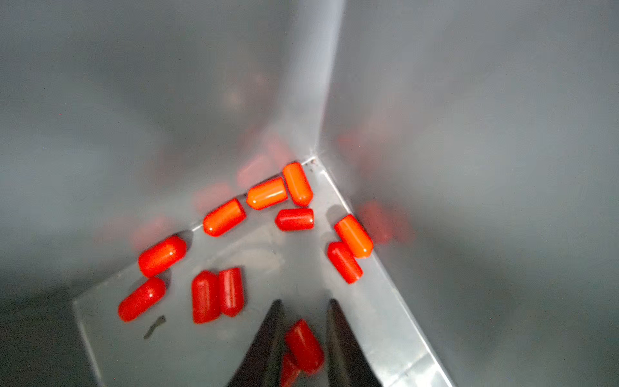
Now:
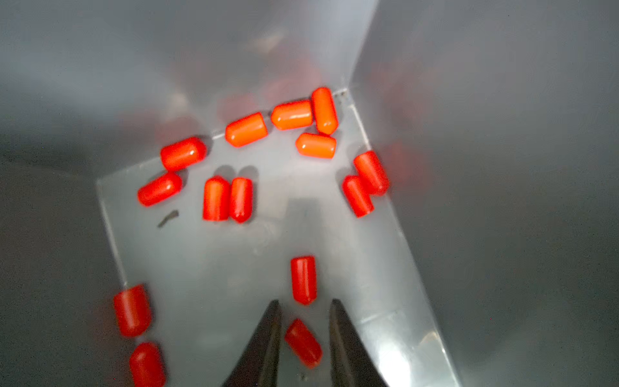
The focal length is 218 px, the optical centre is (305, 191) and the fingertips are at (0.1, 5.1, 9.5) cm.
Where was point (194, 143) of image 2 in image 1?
[173, 243]
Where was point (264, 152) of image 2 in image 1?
[245, 235]
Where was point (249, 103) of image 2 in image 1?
[224, 191]
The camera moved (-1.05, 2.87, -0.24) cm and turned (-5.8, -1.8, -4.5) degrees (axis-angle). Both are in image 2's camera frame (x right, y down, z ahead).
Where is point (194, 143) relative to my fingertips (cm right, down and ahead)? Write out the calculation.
Same point in image 1: (173, 243)
Lens distortion: small, but non-square pixels can throw off triangulation
Estimated depth ≈ 10.2 cm
Right of the camera = (x - centre x) * depth / focal length = (194 - 305) * 10.2 / 218 = -5.2 cm
Down from the camera = (y - centre y) * depth / focal length = (143 - 191) * 10.2 / 218 = -2.2 cm
From the fingertips = (right, down, depth) - fingertips = (-5.2, -2.2, 10.2) - (0.1, 5.1, 9.5) = (-5.3, -7.3, 0.7) cm
Between the fingers? no
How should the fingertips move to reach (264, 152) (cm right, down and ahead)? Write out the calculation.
Same point in image 1: (245, 235)
Lens distortion: small, but non-square pixels can throw off triangulation
Estimated depth ≈ 11.0 cm
Right of the camera ≈ -2.1 cm
Down from the camera ≈ -1.8 cm
From the fingertips = (right, down, depth) - fingertips = (-2.1, -1.8, 11.0) - (0.1, 5.1, 9.5) = (-2.2, -6.9, 1.5) cm
Between the fingers? no
